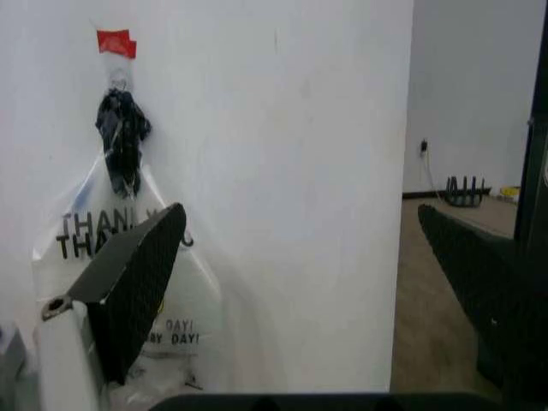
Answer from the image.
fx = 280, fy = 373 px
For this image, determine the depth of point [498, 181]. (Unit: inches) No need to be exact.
108
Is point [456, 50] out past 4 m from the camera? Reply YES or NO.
NO.
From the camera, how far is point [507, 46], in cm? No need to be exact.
252
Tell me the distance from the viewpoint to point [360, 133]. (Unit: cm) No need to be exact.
51
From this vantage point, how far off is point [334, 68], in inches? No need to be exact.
19
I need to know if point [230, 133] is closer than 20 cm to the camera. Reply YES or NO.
NO.
